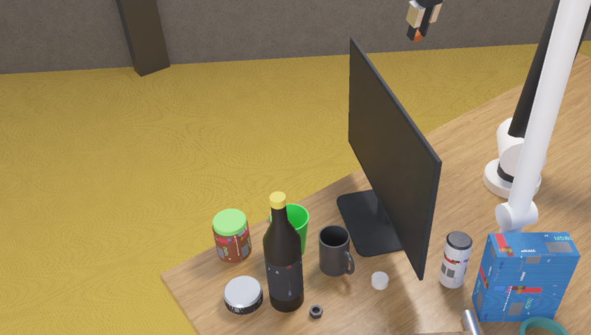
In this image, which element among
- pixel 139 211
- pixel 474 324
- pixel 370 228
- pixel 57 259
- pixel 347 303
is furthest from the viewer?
pixel 139 211

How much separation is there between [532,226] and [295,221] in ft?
1.91

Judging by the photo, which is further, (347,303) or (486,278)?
(347,303)

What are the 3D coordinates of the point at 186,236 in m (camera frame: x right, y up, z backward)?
(-0.493, -0.310, -2.378)

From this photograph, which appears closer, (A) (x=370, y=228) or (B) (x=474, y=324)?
(B) (x=474, y=324)

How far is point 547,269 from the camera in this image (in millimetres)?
981

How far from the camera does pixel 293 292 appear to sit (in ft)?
3.59

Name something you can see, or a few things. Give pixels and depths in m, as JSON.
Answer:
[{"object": "nut", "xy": [316, 315], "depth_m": 1.107}, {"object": "bottle", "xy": [283, 258], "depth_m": 1.022}, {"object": "can", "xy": [455, 259], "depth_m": 1.095}, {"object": "box", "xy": [523, 276], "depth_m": 0.995}]

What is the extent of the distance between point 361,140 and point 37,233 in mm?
1785

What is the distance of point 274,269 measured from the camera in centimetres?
104.8

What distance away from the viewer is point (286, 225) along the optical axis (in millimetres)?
1004

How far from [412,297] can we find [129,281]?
142.4cm

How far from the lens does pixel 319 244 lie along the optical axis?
3.829 feet

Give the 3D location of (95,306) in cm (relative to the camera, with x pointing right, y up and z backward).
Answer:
(-79.9, -55.5, -210.1)

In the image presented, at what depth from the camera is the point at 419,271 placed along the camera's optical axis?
1.08 meters

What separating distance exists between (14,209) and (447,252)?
224.0 cm

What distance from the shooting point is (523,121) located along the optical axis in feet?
4.12

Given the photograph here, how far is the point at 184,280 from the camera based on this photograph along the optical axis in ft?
3.98
